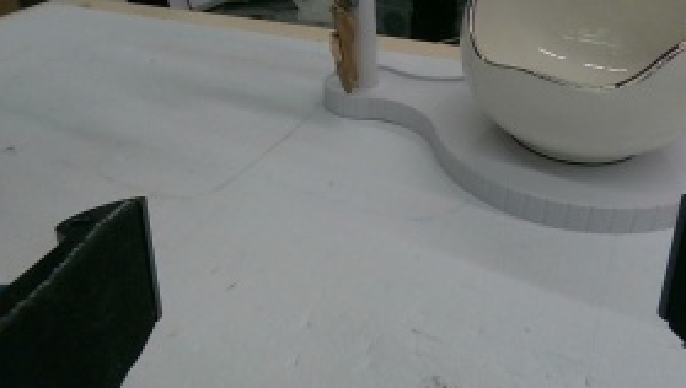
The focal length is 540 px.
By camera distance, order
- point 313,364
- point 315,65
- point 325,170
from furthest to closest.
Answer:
point 315,65
point 325,170
point 313,364

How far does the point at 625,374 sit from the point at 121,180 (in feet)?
0.908

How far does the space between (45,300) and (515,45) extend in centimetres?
29.8

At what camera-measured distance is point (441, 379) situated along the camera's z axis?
196 mm

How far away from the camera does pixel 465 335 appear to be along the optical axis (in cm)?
21.2

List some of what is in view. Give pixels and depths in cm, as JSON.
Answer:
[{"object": "white egg-shaped bowl", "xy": [603, 38], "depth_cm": 30.7}]

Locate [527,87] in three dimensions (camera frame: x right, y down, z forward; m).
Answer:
(0.084, -0.049, 0.241)

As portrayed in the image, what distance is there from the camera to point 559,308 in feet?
0.718

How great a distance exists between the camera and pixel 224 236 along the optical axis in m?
0.271

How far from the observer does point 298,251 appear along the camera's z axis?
10.15 inches

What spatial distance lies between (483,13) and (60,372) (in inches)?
10.90

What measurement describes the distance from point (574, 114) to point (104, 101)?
0.338 metres

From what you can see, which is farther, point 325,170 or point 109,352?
point 325,170

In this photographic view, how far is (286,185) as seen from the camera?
0.304 metres

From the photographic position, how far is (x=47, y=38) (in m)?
0.548

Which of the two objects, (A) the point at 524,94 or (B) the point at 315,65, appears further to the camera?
(B) the point at 315,65

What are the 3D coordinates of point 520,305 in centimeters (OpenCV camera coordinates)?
(7.4, 4.7, 22.1)

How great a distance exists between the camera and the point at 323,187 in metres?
0.301
